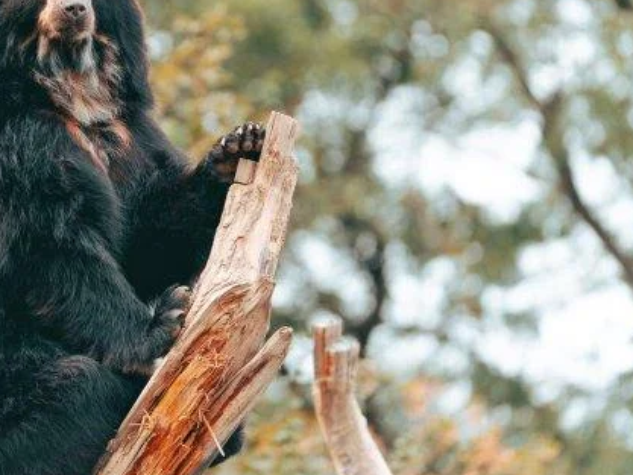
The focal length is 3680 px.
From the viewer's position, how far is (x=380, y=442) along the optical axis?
74.2ft

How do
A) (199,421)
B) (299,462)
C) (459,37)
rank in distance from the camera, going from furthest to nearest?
1. (459,37)
2. (299,462)
3. (199,421)

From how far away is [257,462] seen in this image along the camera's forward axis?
57.9 feet

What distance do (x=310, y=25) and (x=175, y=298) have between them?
84.7ft

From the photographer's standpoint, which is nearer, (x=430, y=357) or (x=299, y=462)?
(x=299, y=462)

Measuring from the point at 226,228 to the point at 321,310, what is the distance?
1014 inches

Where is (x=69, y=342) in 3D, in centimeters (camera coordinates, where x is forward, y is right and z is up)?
(1179, -79, -34)

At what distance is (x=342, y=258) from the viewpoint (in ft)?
126

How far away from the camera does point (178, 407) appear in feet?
34.9

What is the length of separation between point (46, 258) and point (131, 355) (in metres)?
0.48

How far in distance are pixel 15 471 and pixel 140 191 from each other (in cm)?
155

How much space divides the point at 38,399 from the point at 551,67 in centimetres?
2621

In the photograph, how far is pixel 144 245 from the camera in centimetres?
1265

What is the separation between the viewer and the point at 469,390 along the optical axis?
35324mm

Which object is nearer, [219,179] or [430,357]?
[219,179]

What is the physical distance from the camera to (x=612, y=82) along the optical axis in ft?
123

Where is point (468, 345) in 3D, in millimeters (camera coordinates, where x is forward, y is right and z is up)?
(36887, 1521, -1080)

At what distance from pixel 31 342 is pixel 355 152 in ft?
90.2

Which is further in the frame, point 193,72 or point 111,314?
point 193,72

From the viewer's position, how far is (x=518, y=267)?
37.7m

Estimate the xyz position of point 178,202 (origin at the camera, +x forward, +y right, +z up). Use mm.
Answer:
(12477, -469, 119)

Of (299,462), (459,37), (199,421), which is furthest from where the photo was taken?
(459,37)

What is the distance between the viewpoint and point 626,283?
38957 mm
